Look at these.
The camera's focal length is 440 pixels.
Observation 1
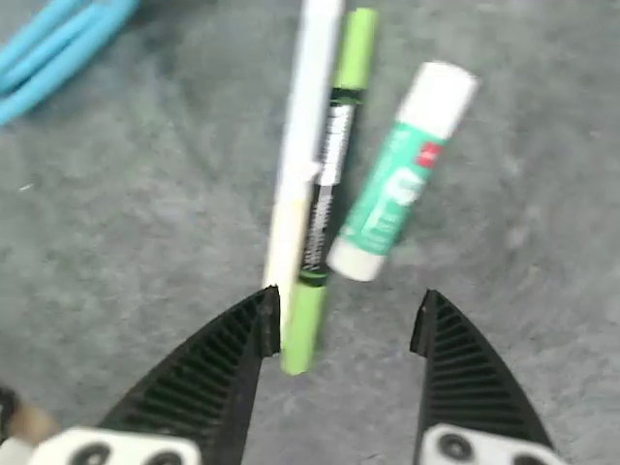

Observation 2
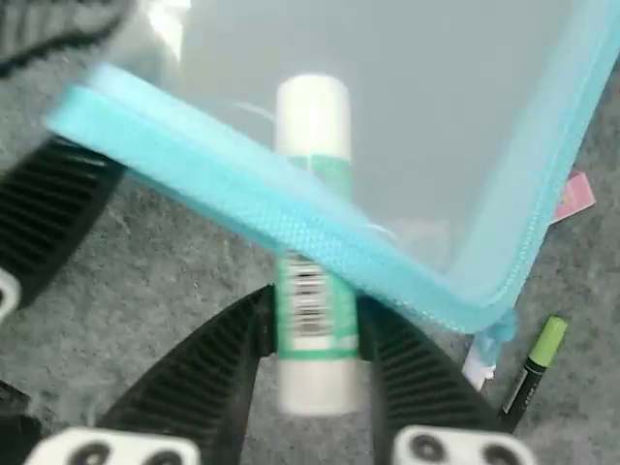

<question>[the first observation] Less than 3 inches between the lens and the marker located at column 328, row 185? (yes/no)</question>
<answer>no</answer>
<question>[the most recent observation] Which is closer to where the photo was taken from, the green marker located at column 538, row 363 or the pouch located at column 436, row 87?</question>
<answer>the pouch</answer>
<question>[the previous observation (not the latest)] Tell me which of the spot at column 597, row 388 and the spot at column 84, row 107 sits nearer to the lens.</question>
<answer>the spot at column 84, row 107</answer>
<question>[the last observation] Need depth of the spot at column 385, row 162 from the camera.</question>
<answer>around 7.8 inches</answer>
